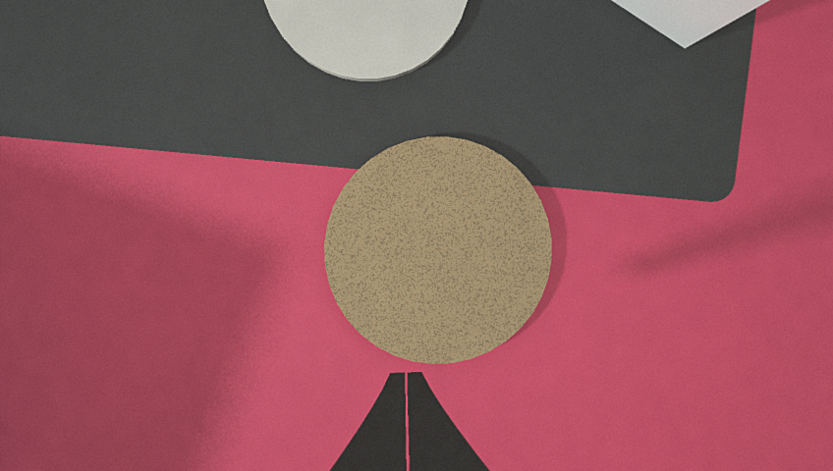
Q: I need to center on pixel column 486, row 378. Shift left or right?
A: Going by the photo, right.
Q: What side-to-side motion aligns the claw with the coaster located at column 437, row 250, in inches?
A: 0.6 inches right or so.
Q: Could you tell me the side and height adjustment to line the gripper up with pixel column 106, row 336, in inches?
A: Translate 5.2 inches left and 0.1 inches up.
Q: How far apart are the fingertips and pixel column 774, row 99, in inches?
A: The fingertips are 8.2 inches from pixel column 774, row 99.
Q: Looking through the wrist camera, do I go up or down to face the coaster located at column 437, row 250 head-on?
A: Shift up, then it points at the coaster located at column 437, row 250.
